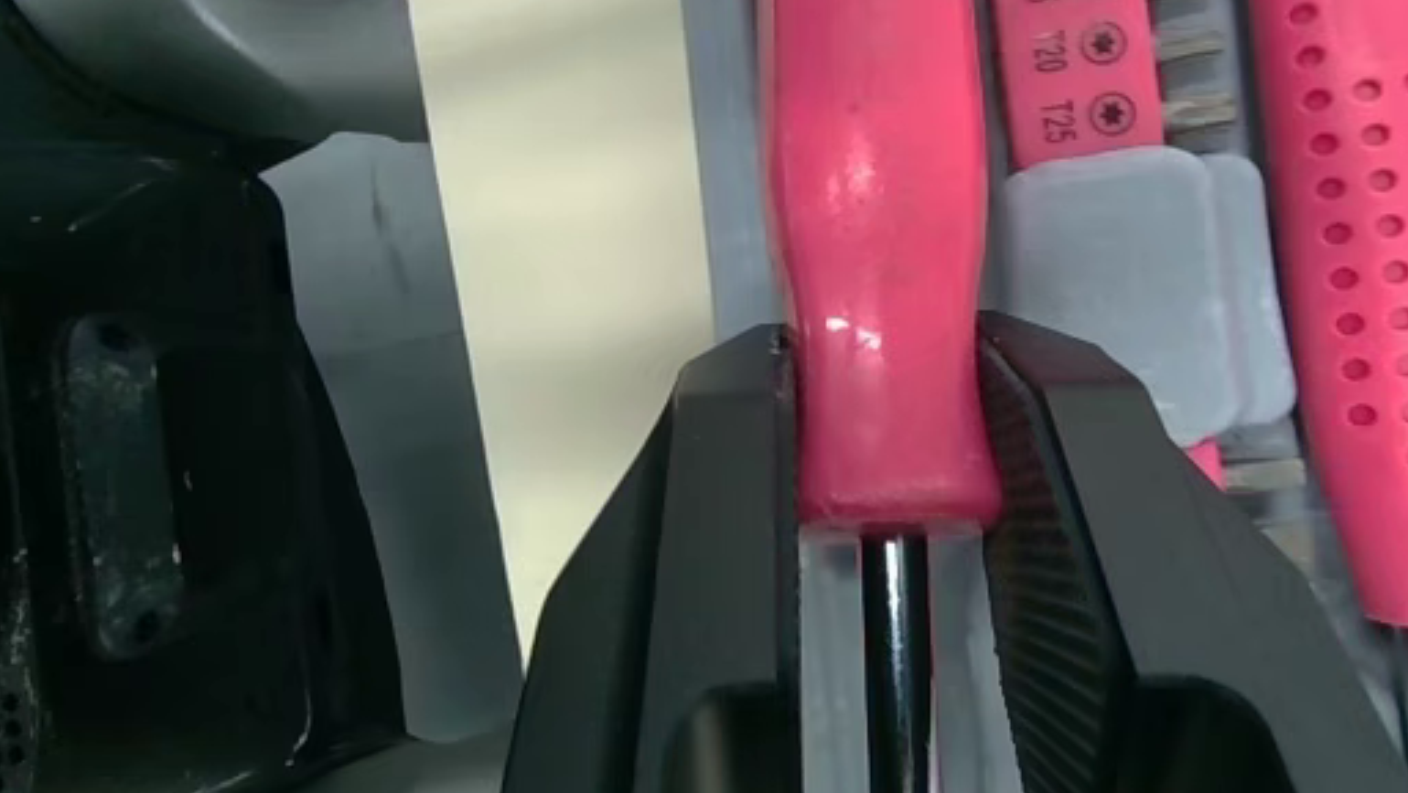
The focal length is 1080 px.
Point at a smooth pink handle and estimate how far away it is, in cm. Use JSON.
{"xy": [863, 4], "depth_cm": 10.0}
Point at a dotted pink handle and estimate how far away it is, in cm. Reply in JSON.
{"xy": [1370, 86], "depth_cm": 11.1}
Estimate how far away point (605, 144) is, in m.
0.148
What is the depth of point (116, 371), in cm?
18.0
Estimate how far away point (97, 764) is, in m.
0.175
